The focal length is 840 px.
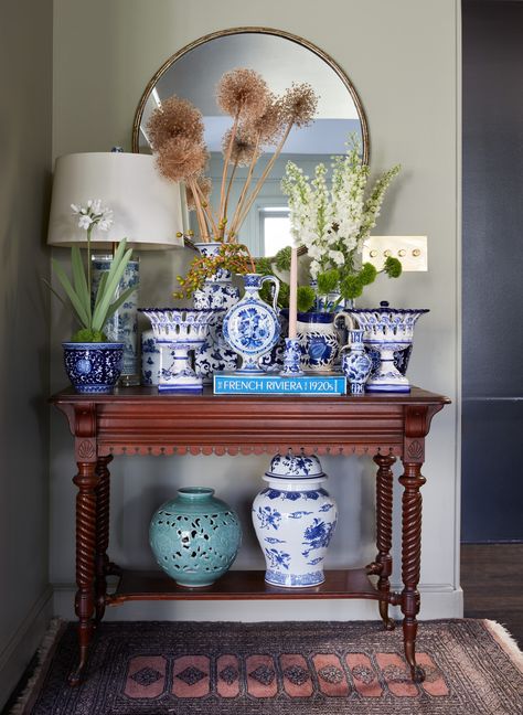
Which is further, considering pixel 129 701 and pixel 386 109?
pixel 386 109

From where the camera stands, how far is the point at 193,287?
2525 millimetres

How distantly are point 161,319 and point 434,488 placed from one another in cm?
114

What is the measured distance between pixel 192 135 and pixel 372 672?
1.70m

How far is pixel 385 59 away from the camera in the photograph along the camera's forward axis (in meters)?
2.81

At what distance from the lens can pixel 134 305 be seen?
2.62 meters

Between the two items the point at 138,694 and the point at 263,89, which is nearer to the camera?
the point at 138,694

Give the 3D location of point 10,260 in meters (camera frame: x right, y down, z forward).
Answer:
(-0.68, -0.26, 2.28)

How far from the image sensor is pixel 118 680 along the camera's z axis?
2.32 m

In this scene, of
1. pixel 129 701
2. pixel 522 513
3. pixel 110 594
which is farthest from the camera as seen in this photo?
pixel 522 513

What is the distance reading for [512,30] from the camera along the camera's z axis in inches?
157

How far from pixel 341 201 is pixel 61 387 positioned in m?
1.09

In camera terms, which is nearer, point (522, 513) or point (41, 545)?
point (41, 545)

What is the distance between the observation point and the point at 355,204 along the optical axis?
250cm

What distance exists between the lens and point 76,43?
2754 millimetres

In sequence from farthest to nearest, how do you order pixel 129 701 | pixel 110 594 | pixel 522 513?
pixel 522 513 → pixel 110 594 → pixel 129 701

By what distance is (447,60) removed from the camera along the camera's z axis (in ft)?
9.25

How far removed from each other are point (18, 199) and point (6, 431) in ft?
2.12

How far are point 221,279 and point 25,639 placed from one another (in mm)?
1196

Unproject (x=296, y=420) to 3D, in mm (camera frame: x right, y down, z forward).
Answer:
(93, 170, 2250)

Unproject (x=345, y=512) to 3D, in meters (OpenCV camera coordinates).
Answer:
(0.29, 0.52, 2.84)

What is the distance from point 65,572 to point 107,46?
1739 millimetres

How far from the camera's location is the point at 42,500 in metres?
2.69
